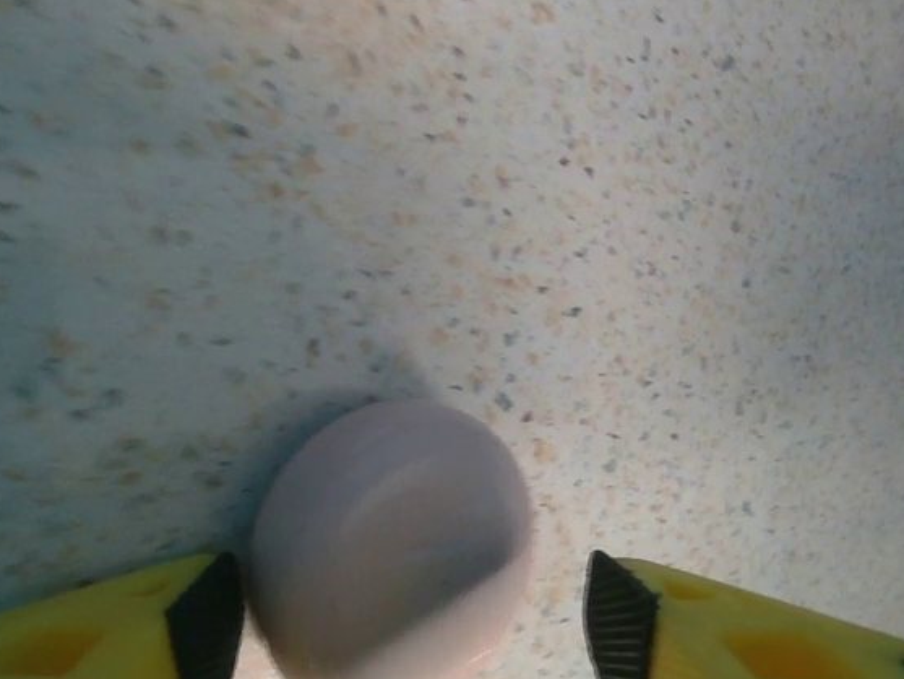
the pink case physical width: 1.9 in
the pink case range from camera: 3.6 in
